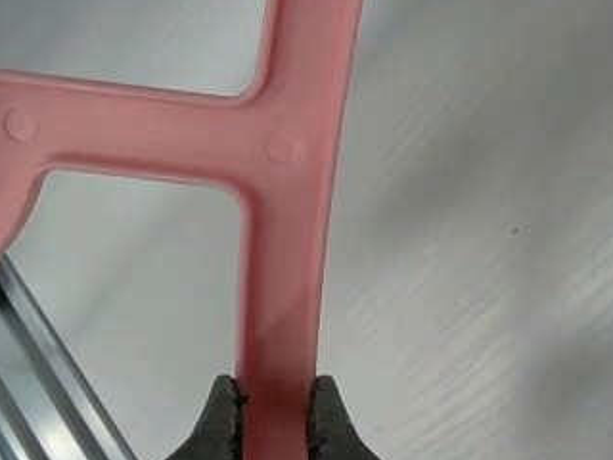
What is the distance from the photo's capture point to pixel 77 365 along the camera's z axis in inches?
13.29

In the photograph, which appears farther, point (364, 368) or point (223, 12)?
point (223, 12)

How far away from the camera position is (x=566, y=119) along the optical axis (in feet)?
0.808

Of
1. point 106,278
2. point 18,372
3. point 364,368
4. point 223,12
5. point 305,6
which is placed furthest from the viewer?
point 18,372

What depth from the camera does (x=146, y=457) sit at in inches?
12.47

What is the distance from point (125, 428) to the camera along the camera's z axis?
12.72 inches

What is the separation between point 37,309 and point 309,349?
0.249 meters

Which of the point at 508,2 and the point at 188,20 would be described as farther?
the point at 188,20

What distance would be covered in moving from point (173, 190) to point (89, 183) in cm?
4.8

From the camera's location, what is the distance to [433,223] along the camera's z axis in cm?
26.4

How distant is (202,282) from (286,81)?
19.2cm

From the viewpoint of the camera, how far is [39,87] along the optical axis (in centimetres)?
12.9

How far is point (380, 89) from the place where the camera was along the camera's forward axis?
0.277 m

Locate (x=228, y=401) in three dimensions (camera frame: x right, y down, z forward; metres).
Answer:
(-0.013, 0.029, 0.125)

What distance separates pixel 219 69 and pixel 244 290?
19.2 cm

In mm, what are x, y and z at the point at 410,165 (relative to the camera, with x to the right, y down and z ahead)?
(37, -22, 270)

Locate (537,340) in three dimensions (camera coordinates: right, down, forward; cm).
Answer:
(7.6, 3.6, 24.6)

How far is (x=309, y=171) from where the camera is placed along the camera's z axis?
0.129 metres

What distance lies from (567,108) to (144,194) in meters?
0.175

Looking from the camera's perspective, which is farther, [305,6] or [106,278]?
[106,278]

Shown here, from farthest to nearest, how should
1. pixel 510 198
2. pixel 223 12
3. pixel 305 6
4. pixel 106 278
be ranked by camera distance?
pixel 106 278, pixel 223 12, pixel 510 198, pixel 305 6

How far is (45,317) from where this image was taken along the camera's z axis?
34.9 centimetres
